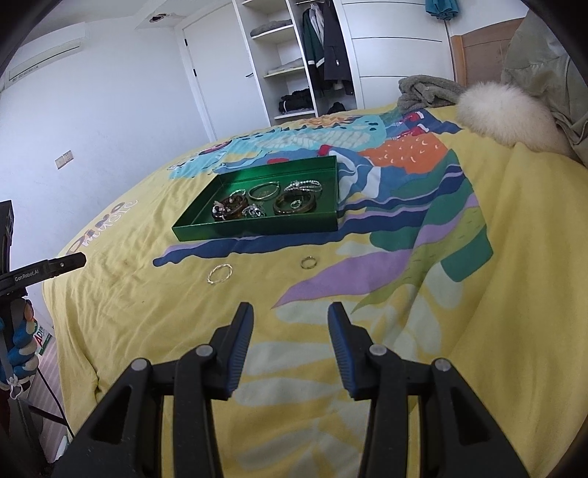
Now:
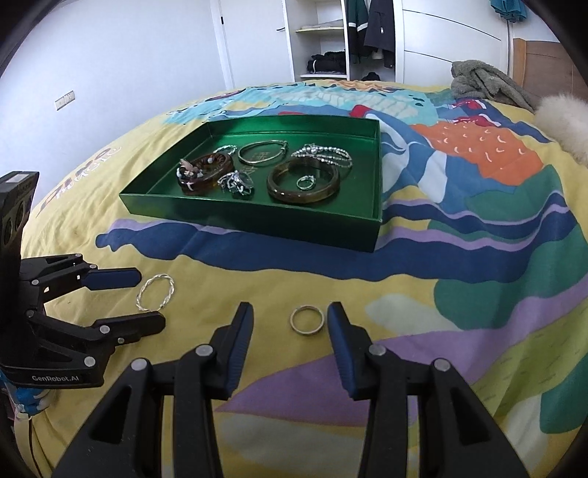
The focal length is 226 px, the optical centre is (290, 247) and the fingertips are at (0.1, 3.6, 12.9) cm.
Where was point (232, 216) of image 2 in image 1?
[257, 228]
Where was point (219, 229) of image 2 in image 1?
[251, 237]
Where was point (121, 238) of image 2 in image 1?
[181, 254]
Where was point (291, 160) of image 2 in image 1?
[285, 193]
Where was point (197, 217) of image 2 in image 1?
[234, 234]
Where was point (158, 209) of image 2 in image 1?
[204, 233]
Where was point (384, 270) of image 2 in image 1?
[342, 234]
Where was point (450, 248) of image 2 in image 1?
[379, 217]
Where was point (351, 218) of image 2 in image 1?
[321, 213]
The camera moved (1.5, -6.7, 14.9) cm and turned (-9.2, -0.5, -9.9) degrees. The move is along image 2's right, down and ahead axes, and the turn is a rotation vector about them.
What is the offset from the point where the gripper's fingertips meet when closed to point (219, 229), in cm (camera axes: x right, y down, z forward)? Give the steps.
Same point in image 1: (251, 237)
Lens distortion: small
With the camera's turn undone = (251, 237) rotated by (9.2, 0.5, 9.9) degrees = (258, 194)
Shift in x = 258 - 219 = 39 px
Pixels from centre = 258 - 290 = -32 px
Depth = (focal length * move right - pixels from centre * move ahead) / shift = (226 * 1.5 - (-32) * 14.9) / 39 = (339 - (-476.8)) / 39 = 815.8 / 39 = 20.9 cm
Right of the camera: about -6.8 cm
Down from the camera: about -1.7 cm
From the fingertips = (right, down, depth) - fingertips = (-6.8, -1.7, 20.9) - (0.1, 3.6, 12.9) = (-6.9, -5.3, 8.0) cm
Between the fingers? no
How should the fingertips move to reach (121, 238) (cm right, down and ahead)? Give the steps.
Same point in image 1: (181, 254)
Lens distortion: too large to triangulate
Depth by eye: about 21.3 cm
Right of the camera: about -20.1 cm
Down from the camera: about -1.1 cm
From the fingertips = (right, down, depth) - fingertips = (-20.1, -1.1, 21.3) - (0.1, 3.6, 12.9) = (-20.2, -4.7, 8.4) cm
Between the fingers? no
